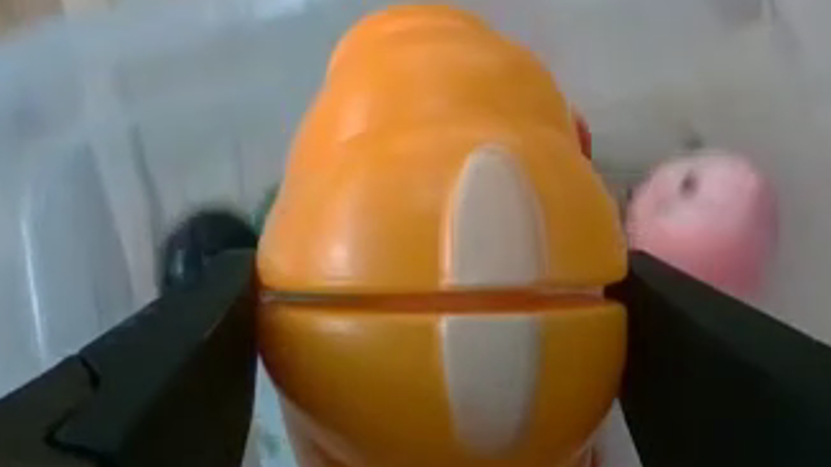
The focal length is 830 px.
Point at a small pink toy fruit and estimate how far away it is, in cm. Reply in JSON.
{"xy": [704, 202], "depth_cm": 17.2}
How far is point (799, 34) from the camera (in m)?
0.213
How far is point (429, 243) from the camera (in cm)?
8.6
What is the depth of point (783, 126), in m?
0.207
